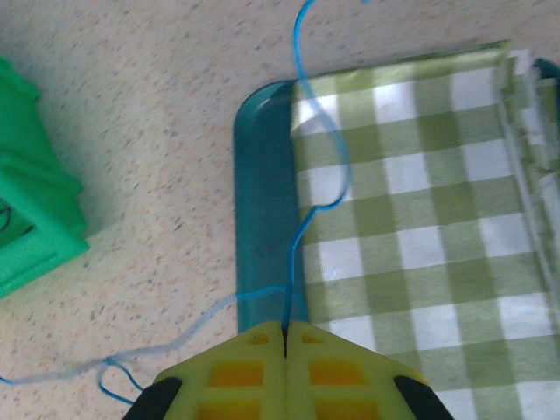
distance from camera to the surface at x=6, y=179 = 7.3 in.
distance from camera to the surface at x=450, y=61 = 8.4 in.
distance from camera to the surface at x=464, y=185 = 8.4 in.
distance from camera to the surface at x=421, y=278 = 8.2 in.
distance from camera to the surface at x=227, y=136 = 9.7 in.
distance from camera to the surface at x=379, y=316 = 8.1 in.
